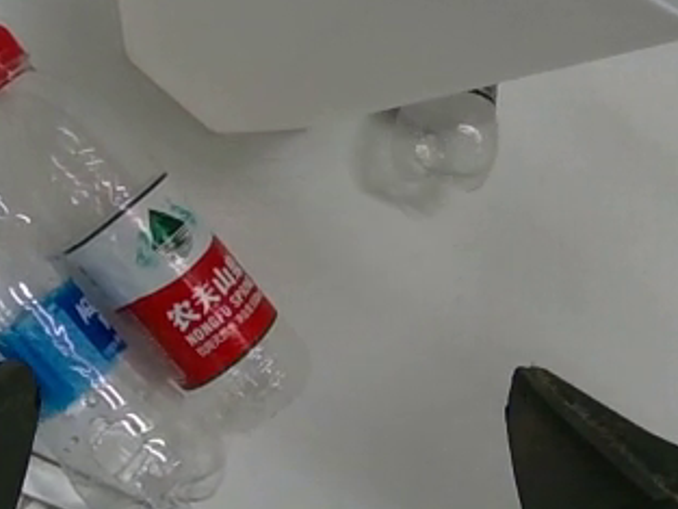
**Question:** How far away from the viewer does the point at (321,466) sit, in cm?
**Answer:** About 48.8 cm from the camera.

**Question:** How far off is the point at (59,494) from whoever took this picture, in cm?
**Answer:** That's 41.4 cm.

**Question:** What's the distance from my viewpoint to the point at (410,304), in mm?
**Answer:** Estimated at 531 mm.

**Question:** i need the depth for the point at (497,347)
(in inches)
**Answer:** It's about 22.1 in away.

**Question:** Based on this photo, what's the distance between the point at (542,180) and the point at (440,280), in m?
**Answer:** Looks like 0.115 m.

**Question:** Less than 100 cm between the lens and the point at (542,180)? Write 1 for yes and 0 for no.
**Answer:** 1

